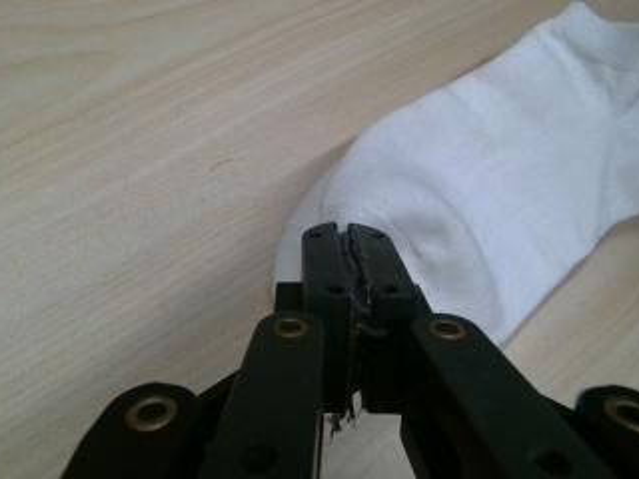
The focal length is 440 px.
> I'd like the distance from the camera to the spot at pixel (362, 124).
Roughly 17.5 cm.
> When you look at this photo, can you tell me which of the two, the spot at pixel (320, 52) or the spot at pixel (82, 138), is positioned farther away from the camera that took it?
The spot at pixel (320, 52).
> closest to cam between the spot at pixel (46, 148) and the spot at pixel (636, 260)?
The spot at pixel (46, 148).
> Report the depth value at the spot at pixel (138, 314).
Roughly 12.6 cm.
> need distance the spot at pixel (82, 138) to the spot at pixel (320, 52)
Roughly 10.1 cm.
